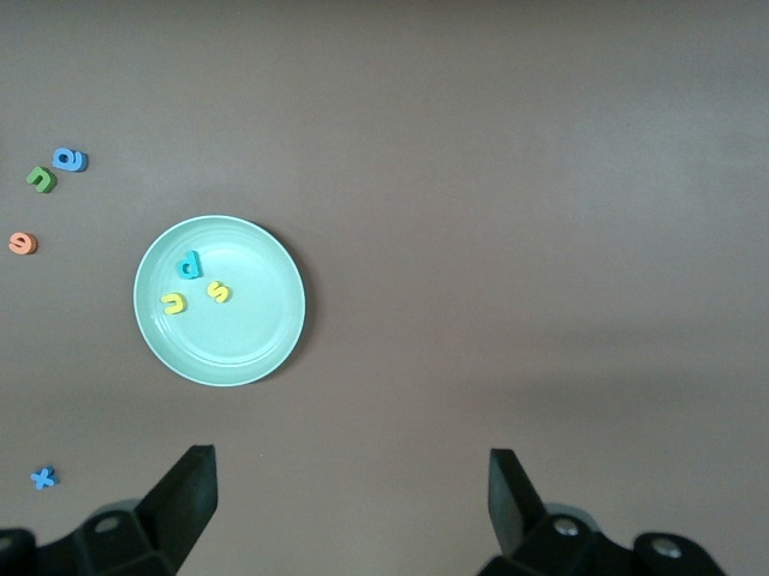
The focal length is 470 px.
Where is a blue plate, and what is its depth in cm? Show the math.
Pixel: (231, 342)
Edge pixels: (133, 301), (304, 301)
Size in the image = 304 − 133 = 171 px
Actual size ≈ 19.8 cm
Depth = focal length × actual size / size in the image = 470 × 19.8 / 171 = 54.4 cm
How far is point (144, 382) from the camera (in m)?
0.570
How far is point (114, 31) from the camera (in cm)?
52.1
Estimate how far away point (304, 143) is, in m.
0.530
